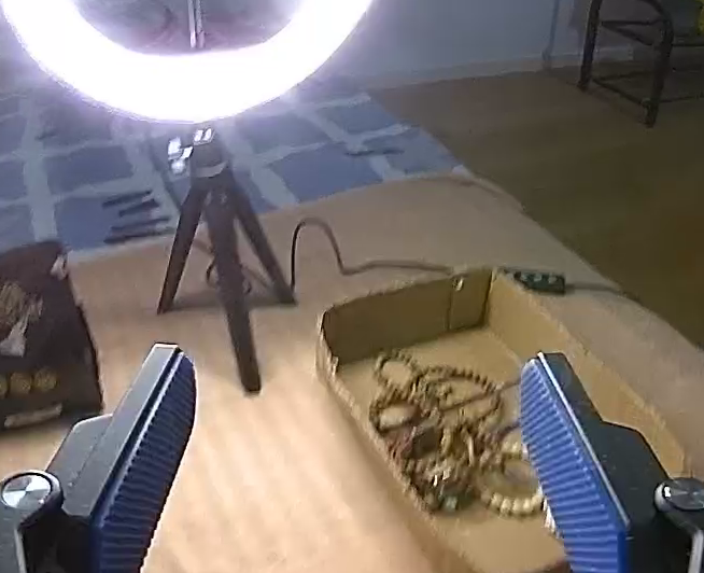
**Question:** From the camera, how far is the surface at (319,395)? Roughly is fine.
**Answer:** about 52 cm

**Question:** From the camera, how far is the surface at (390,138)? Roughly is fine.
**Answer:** about 94 cm

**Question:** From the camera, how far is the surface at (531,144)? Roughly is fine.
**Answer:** about 169 cm

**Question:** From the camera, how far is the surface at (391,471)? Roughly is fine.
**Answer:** about 40 cm

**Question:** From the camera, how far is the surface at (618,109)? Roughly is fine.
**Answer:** about 191 cm

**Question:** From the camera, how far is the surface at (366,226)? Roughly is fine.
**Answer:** about 72 cm

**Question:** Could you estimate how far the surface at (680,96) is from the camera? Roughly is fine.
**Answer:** about 205 cm

